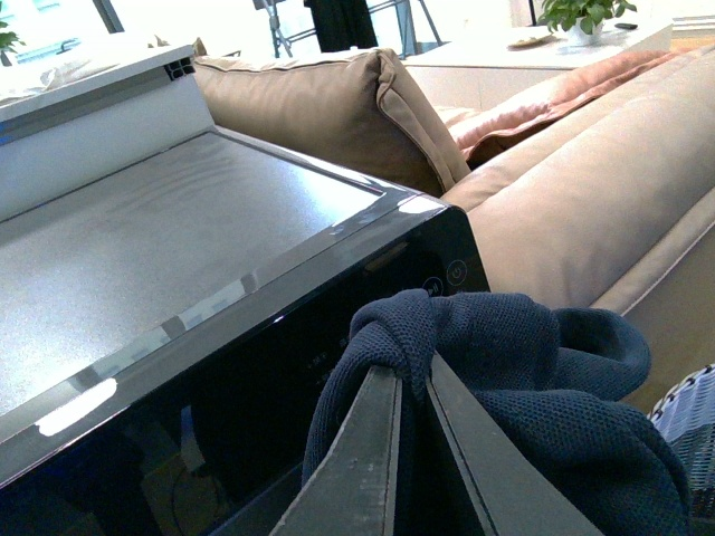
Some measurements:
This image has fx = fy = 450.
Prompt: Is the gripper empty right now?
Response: No, it's holding a dark blue knitted cloth.

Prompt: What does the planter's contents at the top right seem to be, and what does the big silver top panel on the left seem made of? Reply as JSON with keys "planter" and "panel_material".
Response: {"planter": "green leafy plant", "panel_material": "metal"}

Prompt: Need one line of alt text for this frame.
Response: A gripper holds a dark blue knitted cloth beside a silver and black appliance, with tan cushions behind it.

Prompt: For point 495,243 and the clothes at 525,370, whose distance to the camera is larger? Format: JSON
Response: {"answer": "point 495,243"}

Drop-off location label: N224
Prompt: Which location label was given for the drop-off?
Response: The drop-off location label is N224.

